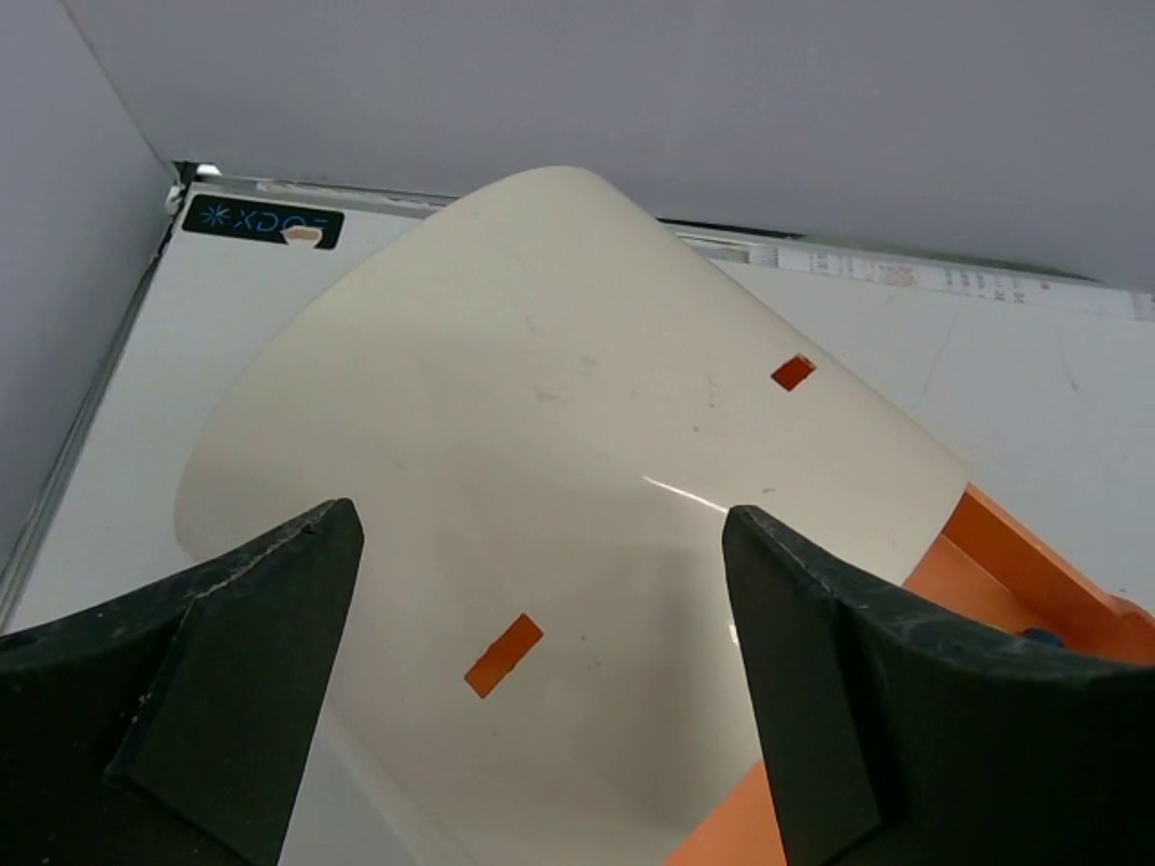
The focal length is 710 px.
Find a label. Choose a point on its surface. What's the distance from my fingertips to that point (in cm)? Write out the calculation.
Where the fingertips would meet: at (538, 519), depth ≈ 14.9 cm
Label: at (213, 215), depth ≈ 50.7 cm
Ahead = object depth − fingertip depth = 50.7 − 14.9 = 35.8 cm
Right of the fingertips ≈ -24.7 cm
Down from the fingertips ≈ -17.8 cm
Straight-line distance = √(ahead² + right² + down²) = √(35.8² + (-24.7)² + (-17.8)²) = 47.0 cm
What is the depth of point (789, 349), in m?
0.21
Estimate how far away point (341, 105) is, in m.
0.47
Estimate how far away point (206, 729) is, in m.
0.09
